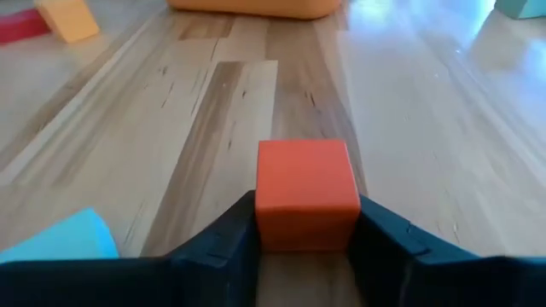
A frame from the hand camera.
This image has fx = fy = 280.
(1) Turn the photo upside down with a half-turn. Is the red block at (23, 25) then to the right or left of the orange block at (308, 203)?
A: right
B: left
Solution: A
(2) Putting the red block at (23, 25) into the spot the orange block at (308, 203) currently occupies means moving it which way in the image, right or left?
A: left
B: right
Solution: B
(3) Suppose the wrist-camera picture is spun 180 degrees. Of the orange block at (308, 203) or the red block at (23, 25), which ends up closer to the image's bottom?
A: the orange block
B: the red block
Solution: B
